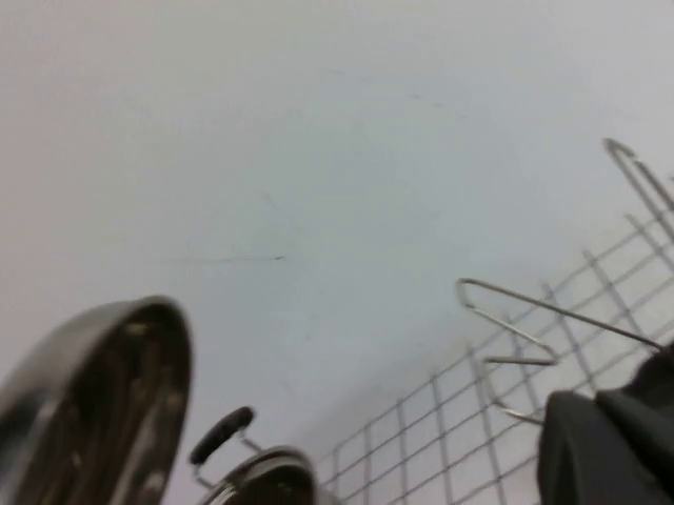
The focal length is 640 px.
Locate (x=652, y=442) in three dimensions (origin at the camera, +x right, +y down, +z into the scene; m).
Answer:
(0.047, 0.026, 0.095)

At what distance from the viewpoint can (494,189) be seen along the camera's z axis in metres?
0.52

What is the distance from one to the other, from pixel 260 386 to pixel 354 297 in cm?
14.3

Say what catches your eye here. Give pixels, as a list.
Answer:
- rack wires (528, 326)

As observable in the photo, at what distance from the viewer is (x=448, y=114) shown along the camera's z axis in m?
0.49

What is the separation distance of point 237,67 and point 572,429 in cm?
44.1

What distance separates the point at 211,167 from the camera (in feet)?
1.74

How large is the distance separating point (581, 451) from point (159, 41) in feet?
1.54

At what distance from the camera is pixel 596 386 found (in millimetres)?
450

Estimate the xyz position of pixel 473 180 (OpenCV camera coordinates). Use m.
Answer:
(0.113, -0.070, 0.521)

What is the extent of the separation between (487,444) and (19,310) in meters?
0.44

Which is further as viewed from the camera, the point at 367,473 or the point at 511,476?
the point at 367,473

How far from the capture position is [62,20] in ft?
1.57

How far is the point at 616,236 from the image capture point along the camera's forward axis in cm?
53.4

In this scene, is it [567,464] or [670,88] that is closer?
[567,464]

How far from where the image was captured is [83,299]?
1.961 ft

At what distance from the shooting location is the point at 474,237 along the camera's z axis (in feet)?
1.79
